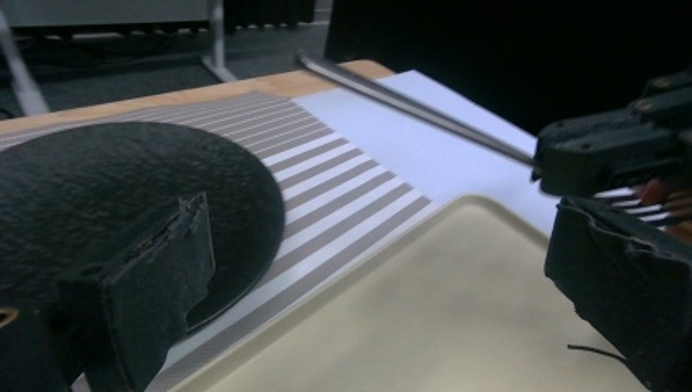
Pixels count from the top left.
Quick one: the surface at (601, 355) or the surface at (229, 317), which is farther out from the camera?
A) the surface at (601, 355)
B) the surface at (229, 317)

A)

Taking depth into account, what's the distance between the surface at (438, 270) and the beige tray at (408, 319)?
A) 5.5 centimeters
B) 11.3 centimeters
C) 23.0 centimeters

A)

Say the depth of the beige tray at (408, 319).
A) 24.0 centimeters
B) 40.1 centimeters

A)

hey which is further back, the surface at (343, 327) or the surface at (87, 35)
A) the surface at (343, 327)
B) the surface at (87, 35)

B)

